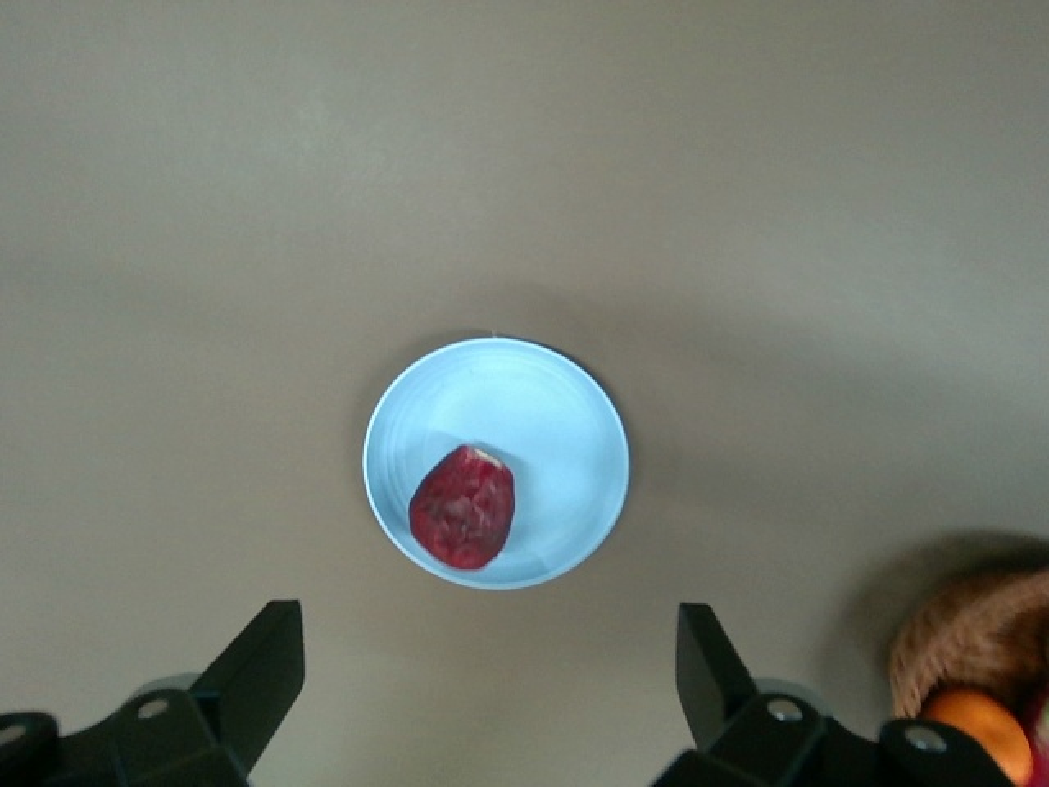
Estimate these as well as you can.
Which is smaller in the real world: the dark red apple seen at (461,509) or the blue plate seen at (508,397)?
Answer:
The dark red apple.
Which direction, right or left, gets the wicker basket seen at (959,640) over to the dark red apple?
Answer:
Left.
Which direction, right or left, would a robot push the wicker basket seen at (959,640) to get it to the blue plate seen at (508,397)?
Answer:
Left.
